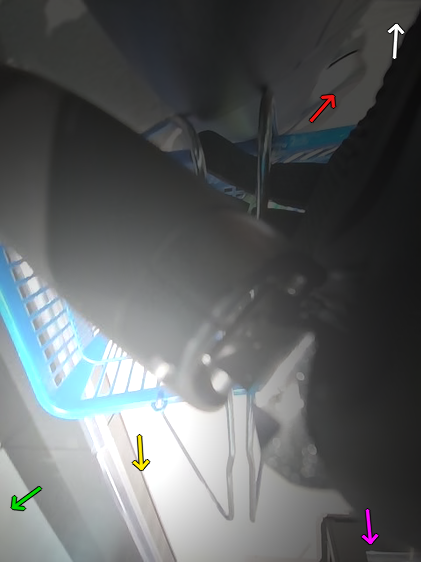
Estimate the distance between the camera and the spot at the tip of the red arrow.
~48.2 centimetres

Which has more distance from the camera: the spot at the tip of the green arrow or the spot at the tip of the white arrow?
the spot at the tip of the green arrow

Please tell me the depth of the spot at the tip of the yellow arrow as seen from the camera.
~87.7 centimetres

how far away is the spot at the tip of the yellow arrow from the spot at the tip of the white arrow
~125.2 centimetres

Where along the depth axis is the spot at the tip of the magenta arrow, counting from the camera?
~73.5 centimetres

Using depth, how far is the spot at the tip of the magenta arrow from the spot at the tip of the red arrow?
~114.3 centimetres

